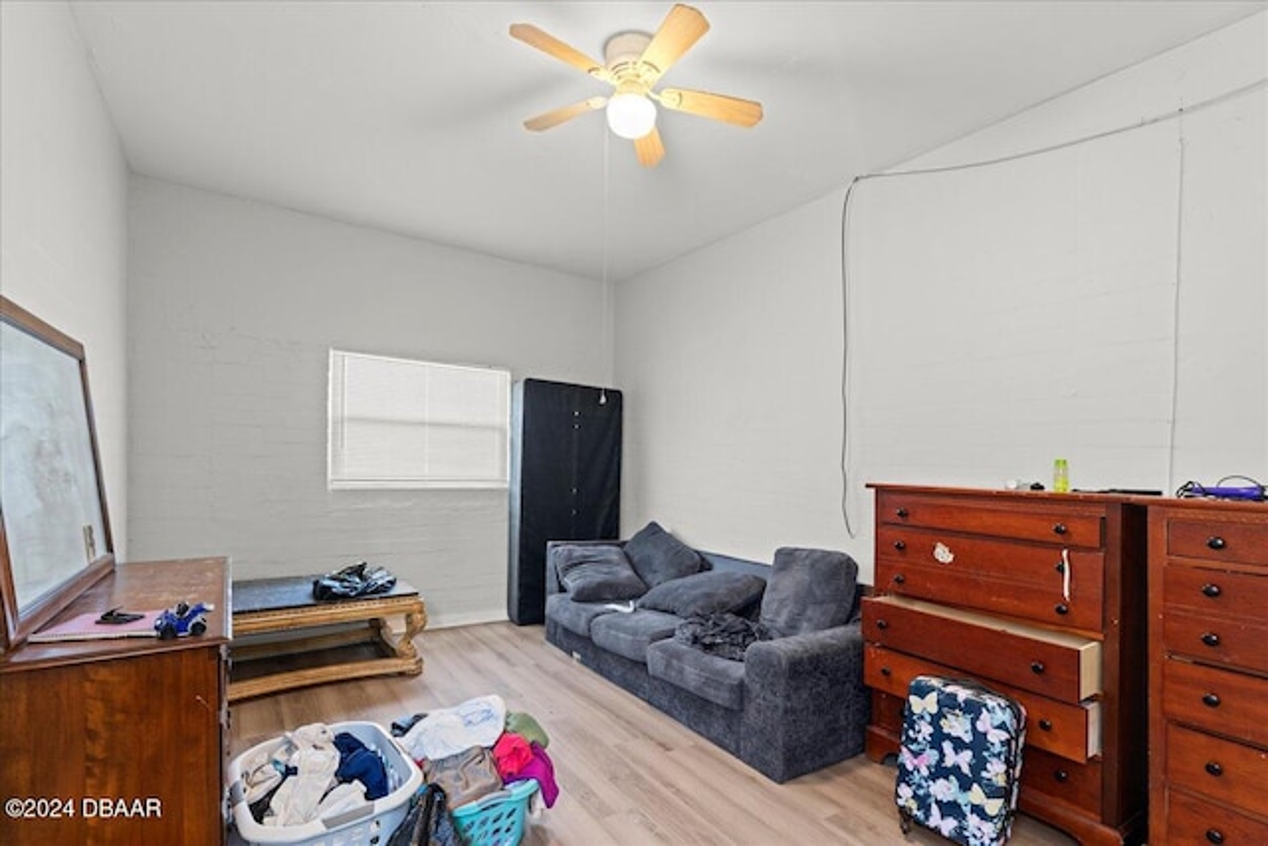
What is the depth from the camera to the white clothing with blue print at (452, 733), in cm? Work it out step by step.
Edge pixels: (398, 742), (507, 714)
Real size across the line of sight ≈ 39.5 cm
Size in the image = √((507 - 398)² + (742 - 714)²) = 113 px
Focal length ≈ 620 px
Distance = focal length · real size / size in the image = 620 · 39.5 / 113 = 216.7 cm
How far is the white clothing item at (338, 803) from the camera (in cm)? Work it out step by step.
Edge pixels: (317, 809), (365, 789)
Real size across the line of sight ≈ 15.1 cm
Size in the image = √((365 - 317)² + (809 - 789)²) = 52 px
Distance = focal length · real size / size in the image = 620 · 15.1 / 52 = 180.0 cm
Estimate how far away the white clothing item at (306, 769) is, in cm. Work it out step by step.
Edge pixels: (313, 724), (295, 825)
Real size across the line of sight ≈ 31.3 cm
Size in the image = √((313 - 295)² + (825 - 724)²) = 103 px
Distance = focal length · real size / size in the image = 620 · 31.3 / 103 = 188.4 cm
